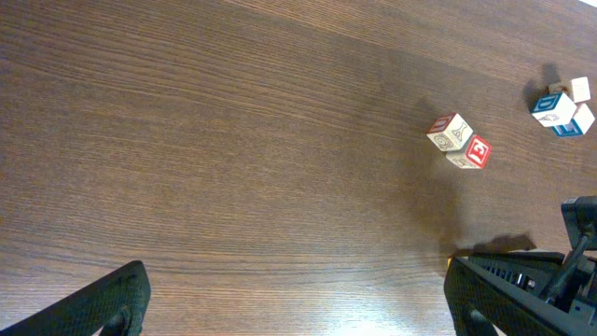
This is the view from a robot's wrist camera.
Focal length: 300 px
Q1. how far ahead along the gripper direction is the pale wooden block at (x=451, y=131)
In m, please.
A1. 0.250

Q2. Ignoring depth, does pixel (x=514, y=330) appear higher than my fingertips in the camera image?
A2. no

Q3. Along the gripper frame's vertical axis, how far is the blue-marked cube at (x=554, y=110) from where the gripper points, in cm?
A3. down: 3.0

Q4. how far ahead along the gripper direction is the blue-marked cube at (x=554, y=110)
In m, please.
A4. 0.308

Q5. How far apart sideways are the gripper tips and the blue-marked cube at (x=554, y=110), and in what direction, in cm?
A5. right: 32.6

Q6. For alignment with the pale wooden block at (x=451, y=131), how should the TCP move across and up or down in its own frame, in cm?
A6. right: 16.8; down: 3.8

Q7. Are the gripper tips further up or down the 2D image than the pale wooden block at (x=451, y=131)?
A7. down

